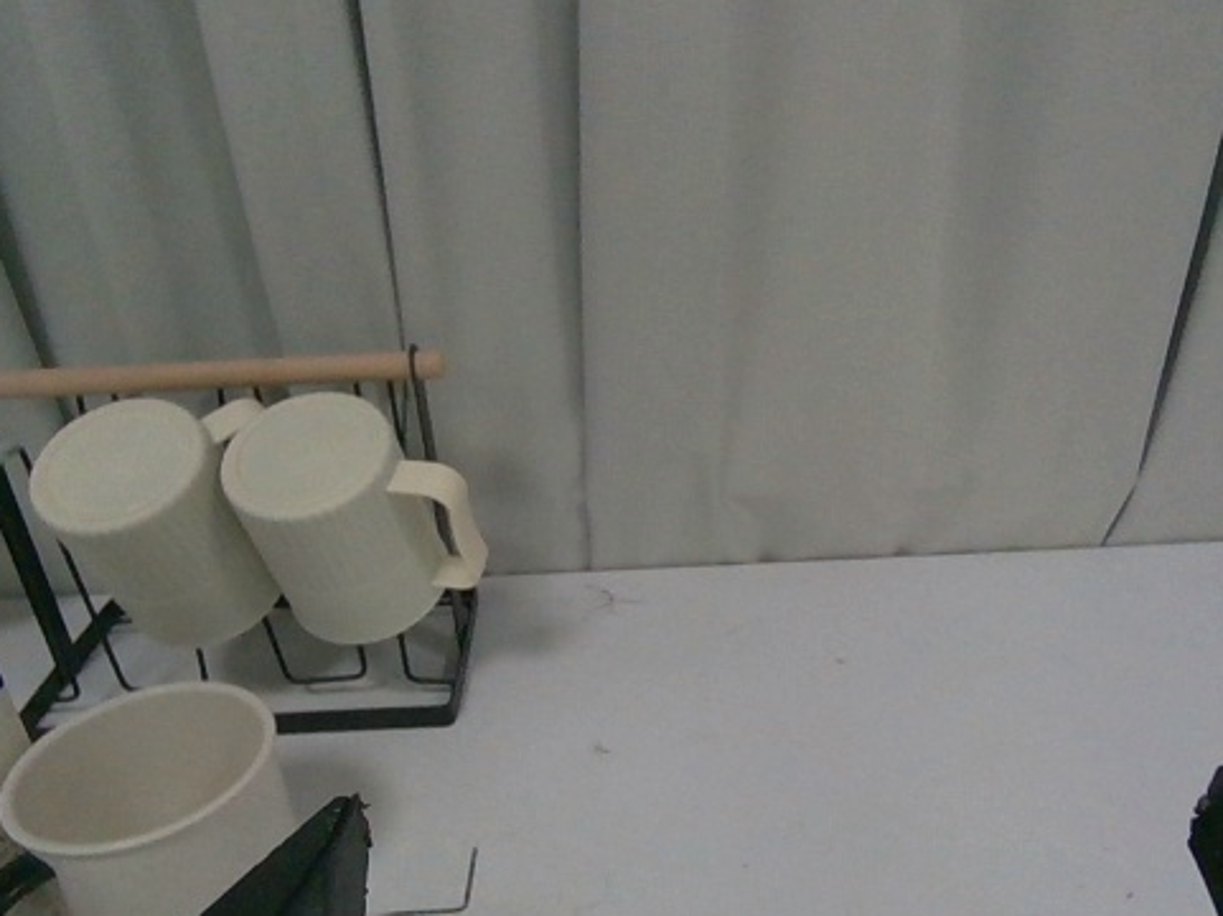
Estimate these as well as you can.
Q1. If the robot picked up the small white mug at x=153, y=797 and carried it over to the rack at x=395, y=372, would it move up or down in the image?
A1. up

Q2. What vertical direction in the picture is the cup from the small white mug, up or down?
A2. up

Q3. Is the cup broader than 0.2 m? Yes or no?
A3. no

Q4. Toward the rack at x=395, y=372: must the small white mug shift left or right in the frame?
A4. right

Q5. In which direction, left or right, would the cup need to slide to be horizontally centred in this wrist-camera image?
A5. right

